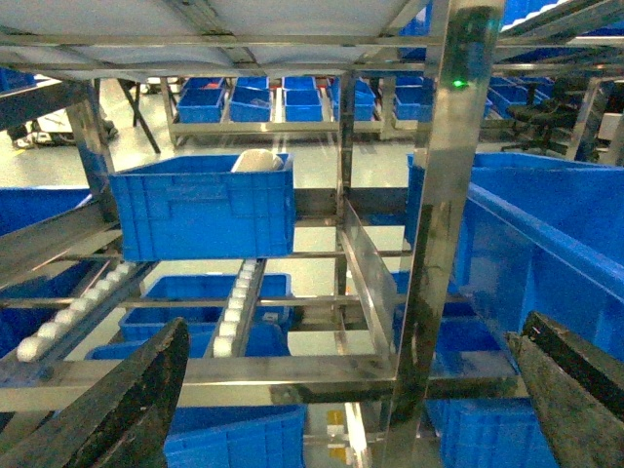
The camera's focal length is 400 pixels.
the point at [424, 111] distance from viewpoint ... 0.312 m.
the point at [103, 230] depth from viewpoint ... 0.988 m.
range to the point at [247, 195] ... 0.680 m.
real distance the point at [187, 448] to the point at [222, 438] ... 0.055 m.
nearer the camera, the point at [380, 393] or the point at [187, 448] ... The point at [380, 393].
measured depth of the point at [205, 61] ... 0.683 m.
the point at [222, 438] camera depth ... 0.644 m.
